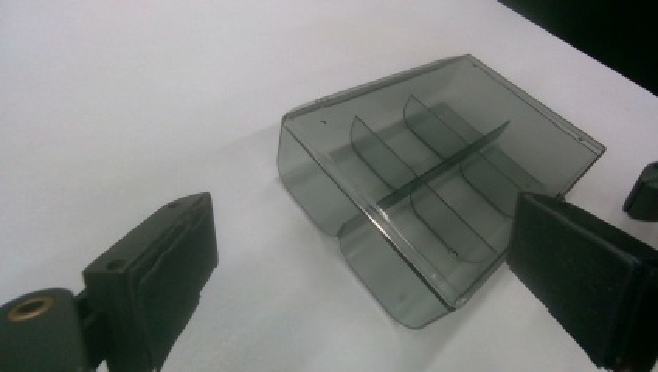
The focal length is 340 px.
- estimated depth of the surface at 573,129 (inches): 9.4
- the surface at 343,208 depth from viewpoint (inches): 6.5
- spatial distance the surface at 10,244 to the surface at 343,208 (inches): 6.1
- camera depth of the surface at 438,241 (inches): 8.2
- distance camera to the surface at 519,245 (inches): 3.2
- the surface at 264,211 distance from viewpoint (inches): 7.7
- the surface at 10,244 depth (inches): 6.1
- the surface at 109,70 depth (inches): 9.2
